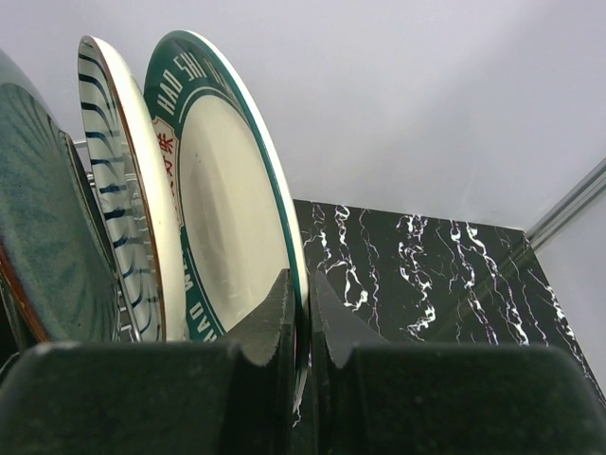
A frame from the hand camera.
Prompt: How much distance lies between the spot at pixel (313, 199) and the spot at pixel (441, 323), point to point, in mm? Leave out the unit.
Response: 295

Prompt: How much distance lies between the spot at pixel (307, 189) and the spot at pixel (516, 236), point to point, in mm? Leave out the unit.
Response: 423

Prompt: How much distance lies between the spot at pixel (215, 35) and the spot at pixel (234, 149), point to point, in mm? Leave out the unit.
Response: 321

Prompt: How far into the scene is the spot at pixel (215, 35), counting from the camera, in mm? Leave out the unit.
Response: 442

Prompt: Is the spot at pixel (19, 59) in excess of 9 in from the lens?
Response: yes

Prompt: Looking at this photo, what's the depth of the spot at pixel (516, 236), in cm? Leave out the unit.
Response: 71.9

